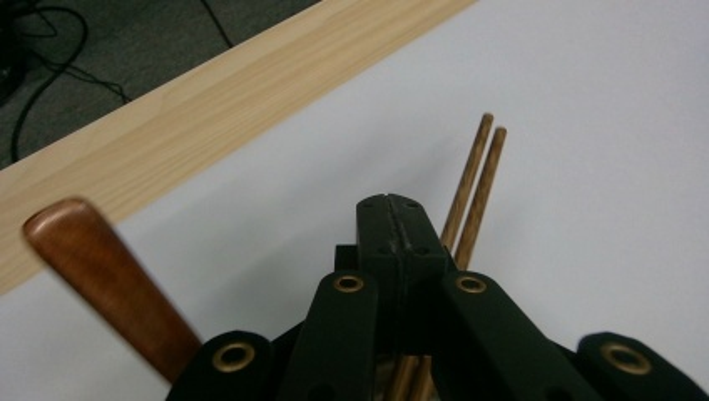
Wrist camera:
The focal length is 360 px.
What's the depth to pixel (x=504, y=263) in centimeters? Leave out the unit. -> 17.2
What distance separates pixel (x=642, y=35) from pixel (x=504, y=263) in centimeters? Leave out the unit. -> 18.3
As seen in the photo, which lies farther from the camera: pixel (x=619, y=54) or pixel (x=596, y=244)? -> pixel (x=619, y=54)
Report the depth value at pixel (x=649, y=236). Measure in centimeters. Leave out the unit. -> 17.6
Give me the direct distance from pixel (x=492, y=209) to pixel (x=572, y=171). Measure in centimeters. Leave out the unit. -> 5.1
Given pixel (x=492, y=209) and pixel (x=642, y=35), return the one closer to the camera. -> pixel (x=492, y=209)
